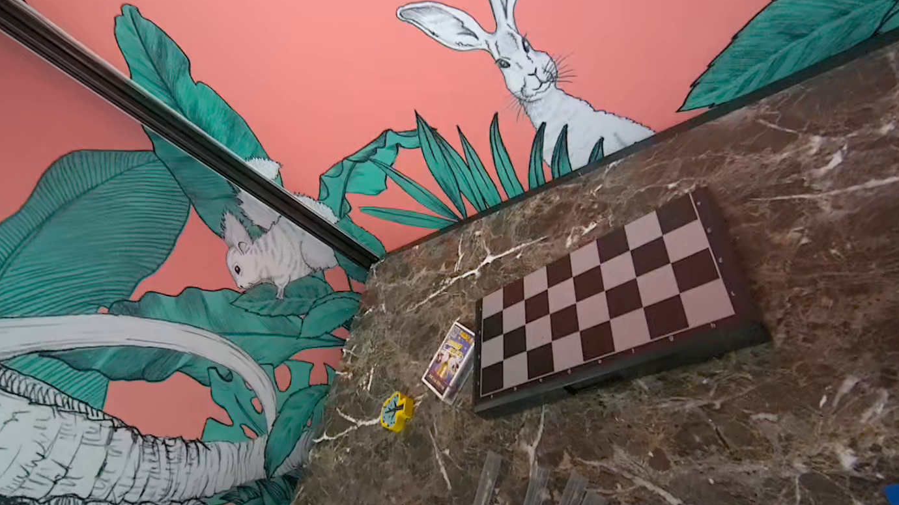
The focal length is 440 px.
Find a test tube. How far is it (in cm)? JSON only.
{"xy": [491, 458], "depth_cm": 46.4}
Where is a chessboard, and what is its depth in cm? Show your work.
Pixel: (643, 303)
Edges: (476, 366), (736, 263)
Apparent span = sqrt((736 - 476)^2 + (366 - 263)^2) = 280 px
True span: about 27.3 cm
Depth = focal length * true span / apparent span = 440 * 27.3 / 280 = 42.9 cm
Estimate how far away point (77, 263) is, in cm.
64.7
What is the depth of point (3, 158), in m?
0.62
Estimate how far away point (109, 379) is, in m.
0.65
